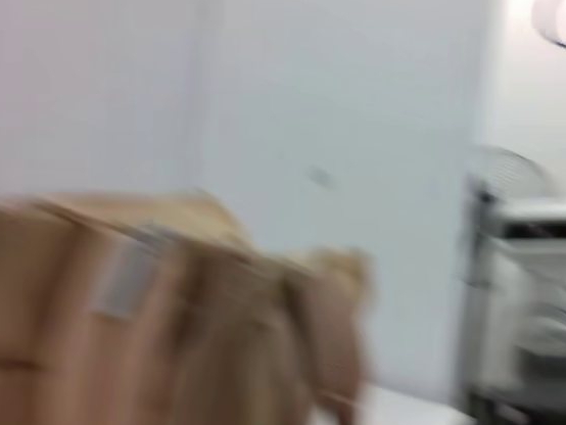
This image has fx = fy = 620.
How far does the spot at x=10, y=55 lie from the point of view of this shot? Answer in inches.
Roughly 23.5 in from the viewpoint.
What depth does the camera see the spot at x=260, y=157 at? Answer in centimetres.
That's 89.4 cm.
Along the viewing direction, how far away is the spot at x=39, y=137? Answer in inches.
The depth is 25.9 in.
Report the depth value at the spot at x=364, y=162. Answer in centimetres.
It's roughly 86.1 cm from the lens.
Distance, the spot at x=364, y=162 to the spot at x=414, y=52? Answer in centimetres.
Straight line: 16.1 cm.
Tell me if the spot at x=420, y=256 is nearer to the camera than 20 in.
no
